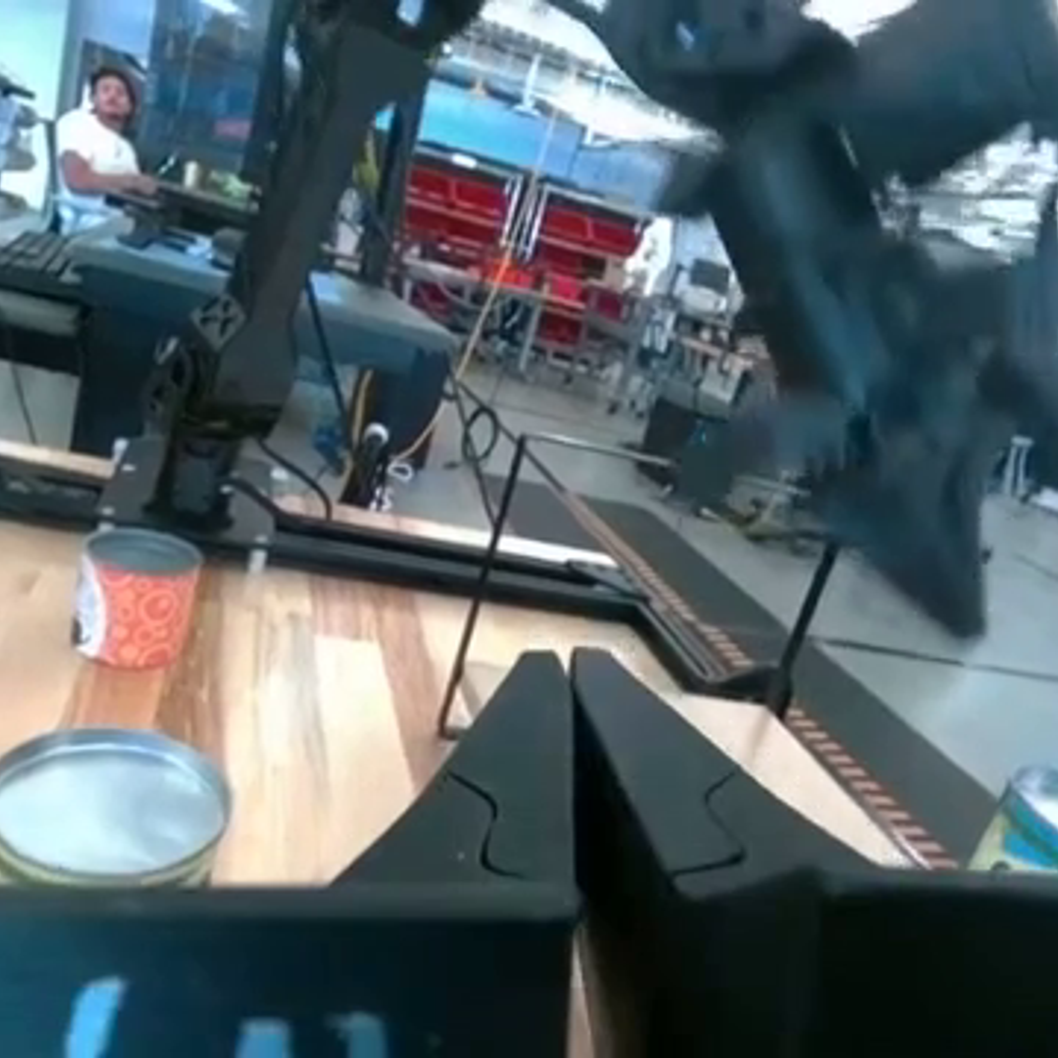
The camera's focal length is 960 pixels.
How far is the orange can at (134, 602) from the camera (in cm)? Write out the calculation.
Real span ≈ 7.7 cm
Opposite edges: (124, 665), (146, 531)
Apparent span = sqrt((146 - 124)^2 + (665 - 531)^2) = 136 px
Depth = focal length * real span / apparent span = 960 * 7.7 / 136 = 54.4 cm
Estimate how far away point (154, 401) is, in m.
0.687
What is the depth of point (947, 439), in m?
0.335
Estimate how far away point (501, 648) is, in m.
0.687
